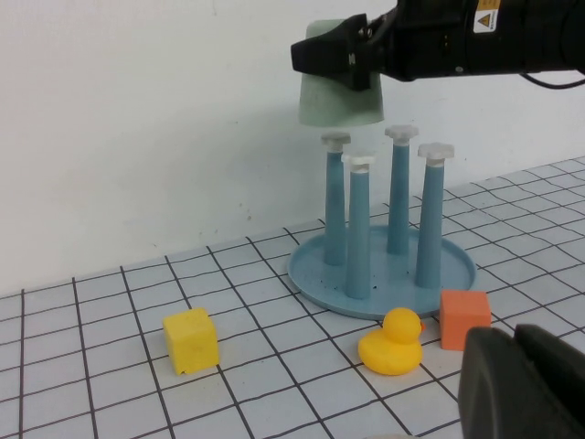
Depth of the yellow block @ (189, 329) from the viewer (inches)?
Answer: 16.7 in.
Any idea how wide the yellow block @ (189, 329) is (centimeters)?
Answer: 3.7 cm.
